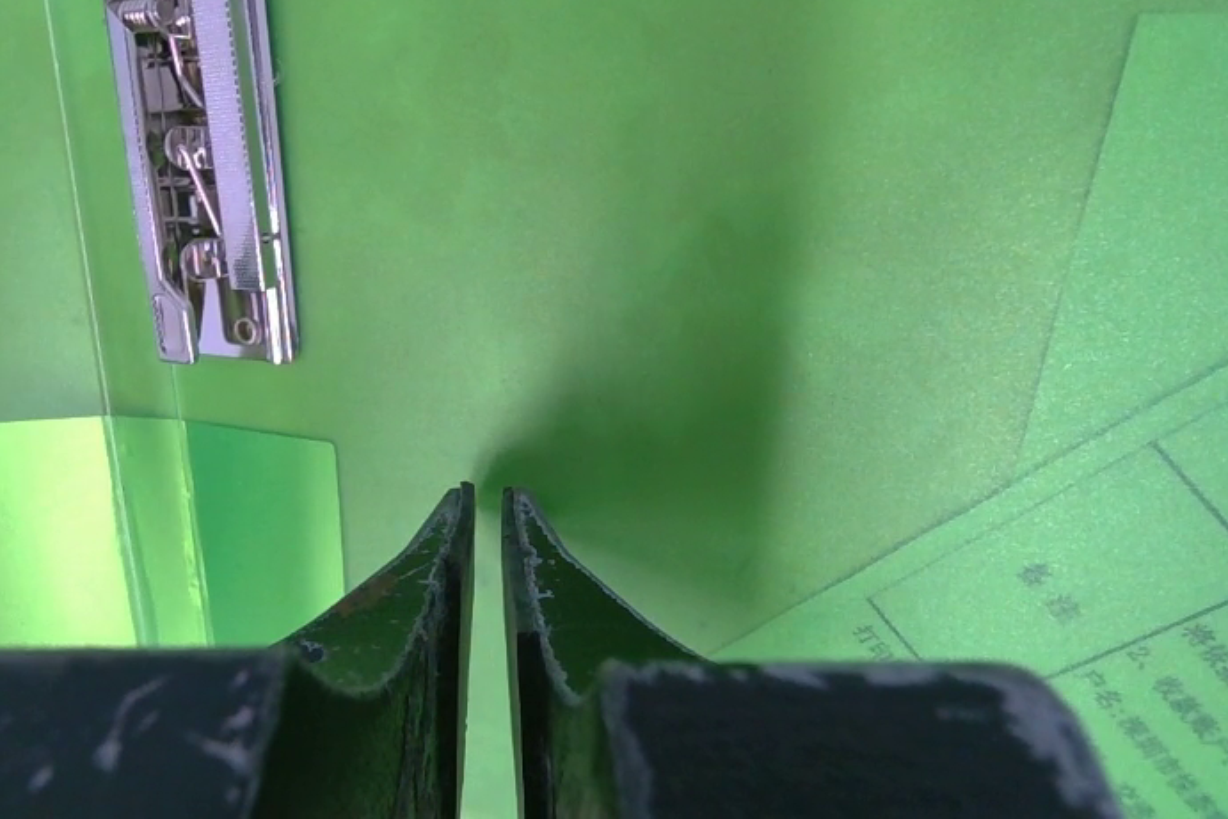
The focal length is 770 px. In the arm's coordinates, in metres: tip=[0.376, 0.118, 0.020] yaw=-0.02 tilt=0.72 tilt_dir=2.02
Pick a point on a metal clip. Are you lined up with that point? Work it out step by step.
Metal clip: at (199, 164)
Where the gripper would land, going straight down: (499, 493)
Gap right in the picture ≈ -0.059 m
Gap up in the picture ≈ 0.064 m
Picture right, in the arm's axes = (cos(yaw), sin(yaw)) = (cos(-0.02), sin(-0.02)) = (1.000, -0.020)
Picture up, in the arm's axes = (-sin(yaw), cos(yaw)) = (0.020, 1.000)
Move = gap right * picture right + gap up * picture up = -0.059 * (1.000, -0.020) + 0.064 * (0.020, 1.000) = (-0.058, 0.065) m
Target = tip + move = (0.376, 0.118) + (-0.058, 0.065) = (0.318, 0.183) m
Length of the move = sqrt((-0.058)^2 + 0.065^2) = 0.087 m
Lined up (within 0.02 m)? 0.087 >= 0.02, so no
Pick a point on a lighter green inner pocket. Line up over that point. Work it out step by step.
Lighter green inner pocket: at (103, 524)
Where the gripper would land, going straight down: (499, 493)
Gap right in the picture ≈ -0.112 m
Gap up in the picture ≈ -0.025 m
Picture right, in the arm's axes = (cos(yaw), sin(yaw)) = (cos(-0.02), sin(-0.02)) = (1.000, -0.020)
Picture up, in the arm's axes = (-sin(yaw), cos(yaw)) = (0.020, 1.000)
Move = gap right * picture right + gap up * picture up = -0.112 * (1.000, -0.020) + (-0.025) * (0.020, 1.000) = (-0.113, -0.023) m
Target = tip + move = (0.376, 0.118) + (-0.113, -0.023) = (0.263, 0.095) m
Length of the move = sqrt((-0.113)^2 + (-0.023)^2) = 0.115 m
Already lined up (within 0.02 m)? 0.115 >= 0.02, so no
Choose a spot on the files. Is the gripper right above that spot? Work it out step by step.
Files: at (1159, 569)
Where the gripper would land, going straight down: (499, 493)
Gap right in the picture ≈ 0.109 m
Gap up in the picture ≈ 0.003 m
Picture right, in the arm's axes = (cos(yaw), sin(yaw)) = (cos(-0.02), sin(-0.02)) = (1.000, -0.020)
Picture up, in the arm's axes = (-sin(yaw), cos(yaw)) = (0.020, 1.000)
Move = gap right * picture right + gap up * picture up = 0.109 * (1.000, -0.020) + 0.003 * (0.020, 1.000) = (0.109, 0.001) m
Target = tip + move = (0.376, 0.118) + (0.109, 0.001) = (0.485, 0.119) m
Length of the move = sqrt(0.109^2 + 0.001^2) = 0.109 m
Lined up (within 0.02 m)? 0.109 >= 0.02, so no
